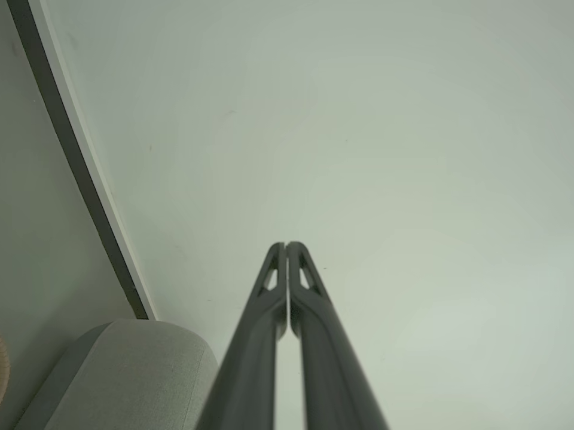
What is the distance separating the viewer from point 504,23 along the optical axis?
0.50 m

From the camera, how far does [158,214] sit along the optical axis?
71.6 cm

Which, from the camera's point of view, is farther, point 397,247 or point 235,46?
point 397,247

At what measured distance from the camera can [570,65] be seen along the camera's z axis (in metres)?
0.52

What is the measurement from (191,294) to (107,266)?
0.807 ft

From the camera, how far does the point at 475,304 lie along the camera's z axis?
2.829ft

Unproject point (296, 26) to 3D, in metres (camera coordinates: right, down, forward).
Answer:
(0.017, -0.325, 0.511)

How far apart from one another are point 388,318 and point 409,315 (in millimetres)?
61

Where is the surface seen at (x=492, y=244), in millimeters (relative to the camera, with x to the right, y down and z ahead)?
(525, 76, 742)

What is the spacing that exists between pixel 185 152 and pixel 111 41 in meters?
0.23

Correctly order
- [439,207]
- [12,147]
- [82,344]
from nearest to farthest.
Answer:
[12,147] → [82,344] → [439,207]

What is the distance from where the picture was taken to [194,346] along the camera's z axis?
620 millimetres

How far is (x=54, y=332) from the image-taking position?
1.956ft

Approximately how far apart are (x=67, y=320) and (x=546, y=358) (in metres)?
1.52

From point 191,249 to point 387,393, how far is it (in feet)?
3.27

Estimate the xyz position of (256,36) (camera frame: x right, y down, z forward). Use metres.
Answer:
(-0.054, -0.313, 0.519)

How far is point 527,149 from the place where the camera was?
60.9 centimetres

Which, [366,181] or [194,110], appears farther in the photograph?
[366,181]

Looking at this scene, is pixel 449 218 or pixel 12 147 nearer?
pixel 12 147

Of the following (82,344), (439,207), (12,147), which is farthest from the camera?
(439,207)

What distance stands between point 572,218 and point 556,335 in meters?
0.52

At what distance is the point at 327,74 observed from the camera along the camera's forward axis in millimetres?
550

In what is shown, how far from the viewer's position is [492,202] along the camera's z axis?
0.68 metres
